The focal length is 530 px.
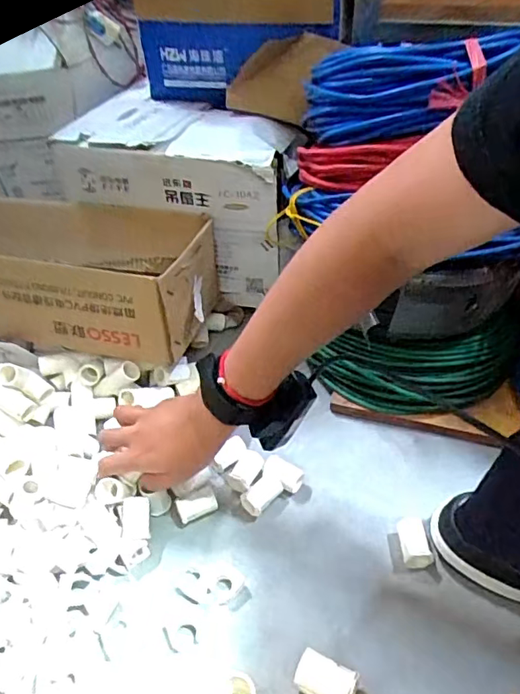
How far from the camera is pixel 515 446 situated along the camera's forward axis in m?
0.314

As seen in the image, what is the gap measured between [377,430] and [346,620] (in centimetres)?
21.3

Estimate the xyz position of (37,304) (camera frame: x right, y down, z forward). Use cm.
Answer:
(-24.9, -4.7, 59.0)

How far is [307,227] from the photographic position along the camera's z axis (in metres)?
0.545

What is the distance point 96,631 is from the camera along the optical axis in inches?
17.49

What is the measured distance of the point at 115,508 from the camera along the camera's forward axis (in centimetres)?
50.4

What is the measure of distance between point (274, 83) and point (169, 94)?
7.02 inches

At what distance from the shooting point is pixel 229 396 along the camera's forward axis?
16.49 inches

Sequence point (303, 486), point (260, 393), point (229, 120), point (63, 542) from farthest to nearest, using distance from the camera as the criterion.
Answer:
point (229, 120)
point (303, 486)
point (63, 542)
point (260, 393)

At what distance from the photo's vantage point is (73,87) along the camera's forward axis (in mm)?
777

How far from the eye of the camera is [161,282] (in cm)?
53.6

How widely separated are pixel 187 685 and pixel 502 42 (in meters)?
0.590

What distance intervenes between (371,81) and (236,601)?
472 mm

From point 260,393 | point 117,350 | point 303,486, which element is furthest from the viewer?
point 117,350

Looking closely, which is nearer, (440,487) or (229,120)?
(440,487)

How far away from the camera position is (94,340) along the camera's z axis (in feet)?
1.955

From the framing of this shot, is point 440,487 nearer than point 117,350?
Yes

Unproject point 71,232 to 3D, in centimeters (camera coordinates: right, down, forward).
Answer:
(-25.8, -15.7, 72.0)

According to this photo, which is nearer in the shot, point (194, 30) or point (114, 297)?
point (114, 297)

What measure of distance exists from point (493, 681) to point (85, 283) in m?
0.512

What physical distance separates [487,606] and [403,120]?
425 millimetres

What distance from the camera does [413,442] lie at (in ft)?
1.900

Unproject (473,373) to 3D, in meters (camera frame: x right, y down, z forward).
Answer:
(0.228, 0.028, 0.564)
